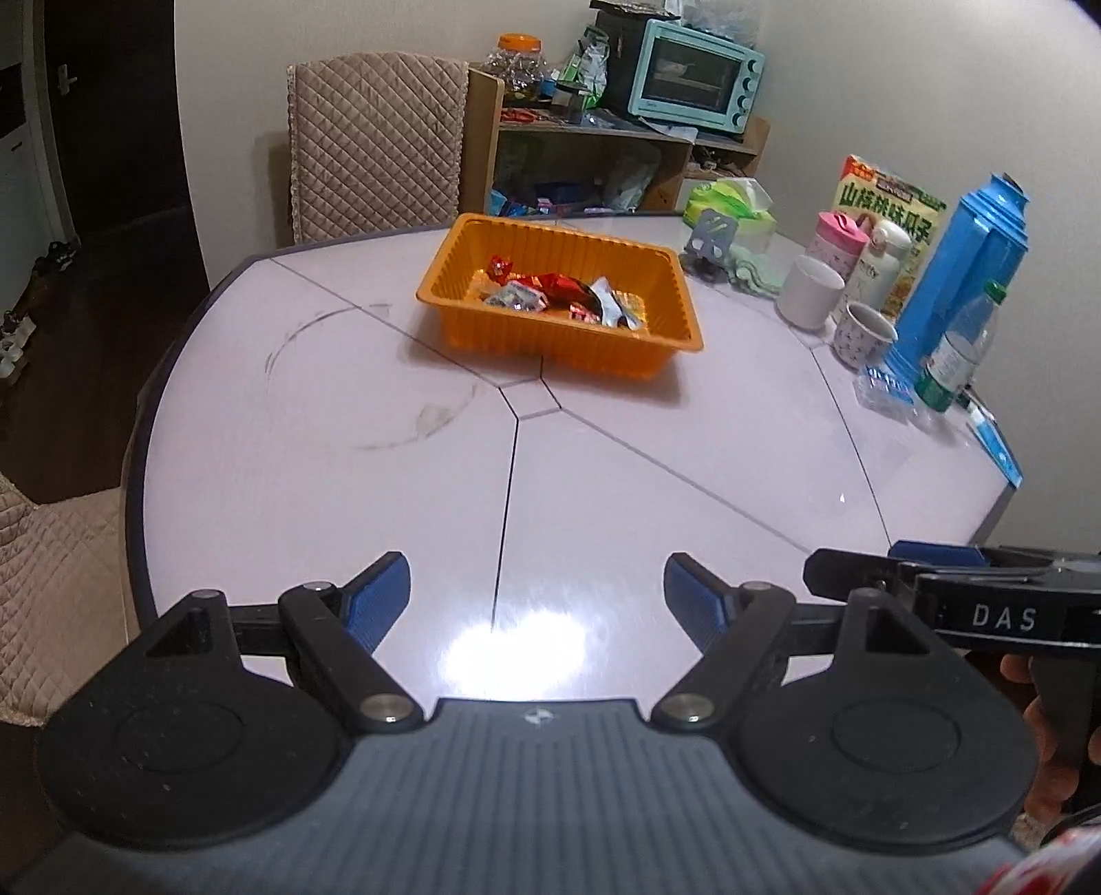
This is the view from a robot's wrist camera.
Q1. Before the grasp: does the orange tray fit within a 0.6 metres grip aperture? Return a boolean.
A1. true

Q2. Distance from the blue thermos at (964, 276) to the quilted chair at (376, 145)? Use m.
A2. 1.216

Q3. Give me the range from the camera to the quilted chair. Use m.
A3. 1.054

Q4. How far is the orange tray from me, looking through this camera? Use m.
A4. 0.507

